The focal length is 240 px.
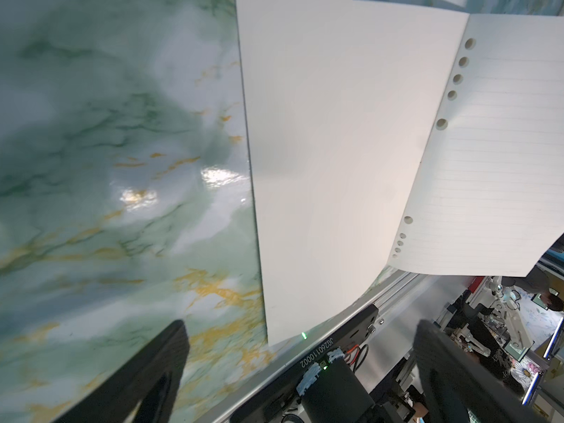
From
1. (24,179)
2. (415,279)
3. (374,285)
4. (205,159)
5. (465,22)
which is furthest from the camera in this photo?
(415,279)

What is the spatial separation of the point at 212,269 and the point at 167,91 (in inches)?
3.19

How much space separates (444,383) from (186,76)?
12.6cm

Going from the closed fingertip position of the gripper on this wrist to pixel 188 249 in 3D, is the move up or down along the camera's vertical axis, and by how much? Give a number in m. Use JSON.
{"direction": "up", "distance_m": 0.030}

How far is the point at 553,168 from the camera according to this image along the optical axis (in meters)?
0.184

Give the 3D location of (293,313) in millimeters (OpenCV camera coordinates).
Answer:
(10, 78, 199)

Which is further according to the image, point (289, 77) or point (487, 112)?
point (487, 112)

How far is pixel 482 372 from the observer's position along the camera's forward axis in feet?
0.217

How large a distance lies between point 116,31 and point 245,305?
5.53 inches

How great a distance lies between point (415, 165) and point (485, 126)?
0.058 meters

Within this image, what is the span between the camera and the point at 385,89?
0.417 ft

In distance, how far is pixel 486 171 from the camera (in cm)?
19.2

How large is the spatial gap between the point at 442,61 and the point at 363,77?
0.071 meters

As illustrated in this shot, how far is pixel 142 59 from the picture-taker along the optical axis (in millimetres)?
70

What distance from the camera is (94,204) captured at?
0.270 feet

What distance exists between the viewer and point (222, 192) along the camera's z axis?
10.6 centimetres

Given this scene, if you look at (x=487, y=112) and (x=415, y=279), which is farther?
(x=415, y=279)

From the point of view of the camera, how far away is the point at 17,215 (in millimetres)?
74

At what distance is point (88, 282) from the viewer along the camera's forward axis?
0.308 feet

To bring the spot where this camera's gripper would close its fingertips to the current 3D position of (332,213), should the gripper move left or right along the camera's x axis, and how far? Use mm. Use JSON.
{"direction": "right", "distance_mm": 30}

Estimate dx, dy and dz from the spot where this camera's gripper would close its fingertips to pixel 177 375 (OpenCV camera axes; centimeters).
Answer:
(-4.6, 1.4, 0.0)

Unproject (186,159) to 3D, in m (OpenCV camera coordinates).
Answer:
(-0.036, -0.019, 0.091)

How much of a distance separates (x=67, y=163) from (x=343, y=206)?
139 mm

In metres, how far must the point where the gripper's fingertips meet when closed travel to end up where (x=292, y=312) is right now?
0.105

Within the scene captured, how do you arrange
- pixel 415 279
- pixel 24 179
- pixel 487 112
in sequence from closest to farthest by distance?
pixel 24 179 < pixel 487 112 < pixel 415 279

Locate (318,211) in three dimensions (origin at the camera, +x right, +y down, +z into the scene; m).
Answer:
(0.024, -0.001, 0.150)

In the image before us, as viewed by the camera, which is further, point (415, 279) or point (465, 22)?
point (415, 279)
